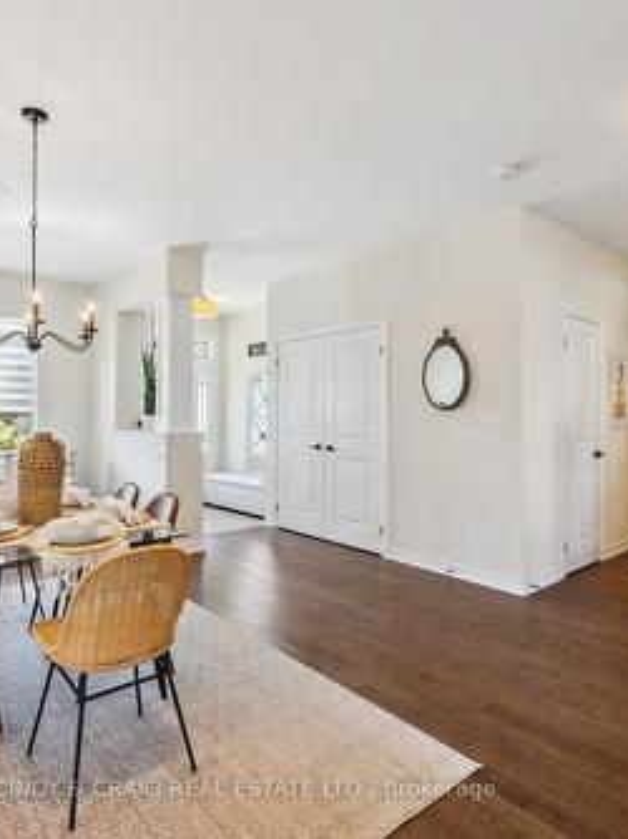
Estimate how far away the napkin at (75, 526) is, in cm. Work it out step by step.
Edges: (38, 535), (120, 523)
Physical size ≈ 33.5 cm
Apparent size = sqrt((120 - 38)^2 + (535 - 523)^2) = 83 px
Focal length ≈ 540 px
Distance = focal length * physical size / apparent size = 540 * 33.5 / 83 = 218.0 cm
